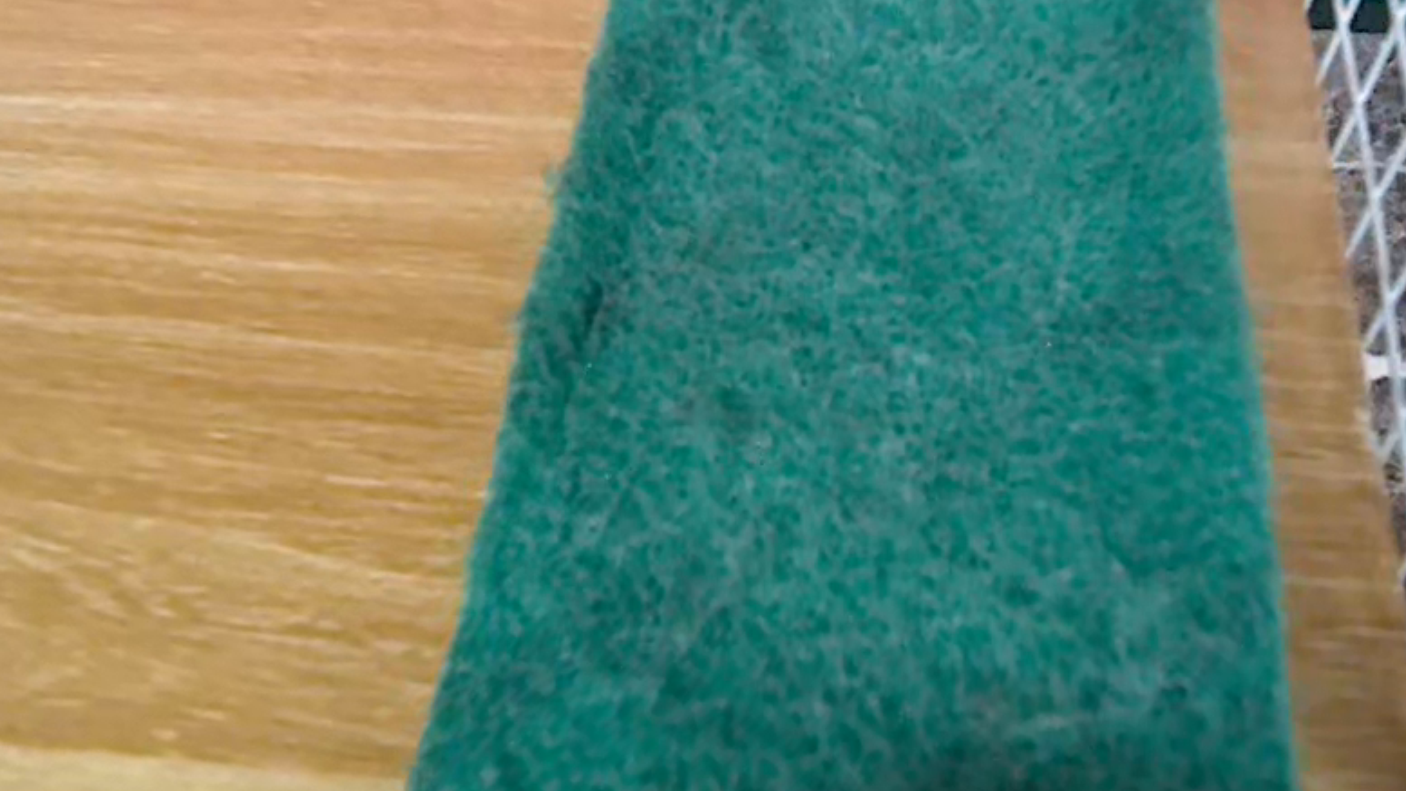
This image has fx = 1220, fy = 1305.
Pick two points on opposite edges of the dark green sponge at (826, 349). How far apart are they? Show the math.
True span ≈ 6.7 cm
Edges: (524, 322), (1258, 388)
Span in pixels = √((1258 - 524)² + (388 - 322)²) = 737 px
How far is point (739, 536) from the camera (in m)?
0.102
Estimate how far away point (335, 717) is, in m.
0.118
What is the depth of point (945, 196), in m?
0.119
